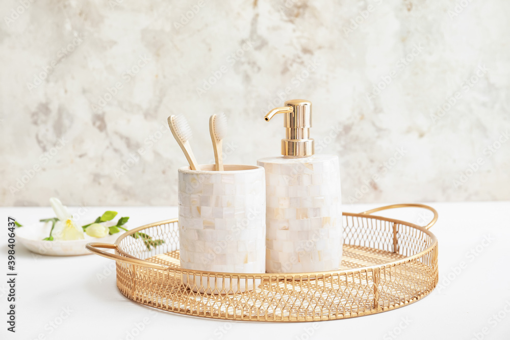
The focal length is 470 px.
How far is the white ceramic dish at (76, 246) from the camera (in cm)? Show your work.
Endpoints: (16, 228), (113, 242)
Actual size: about 14.7 cm
Size in pixels = sqrt((113 - 16)^2 + (242 - 228)^2) = 98 px
Distance = focal length * actual size / size in pixels = 470 * 14.7 / 98 = 70.5 cm
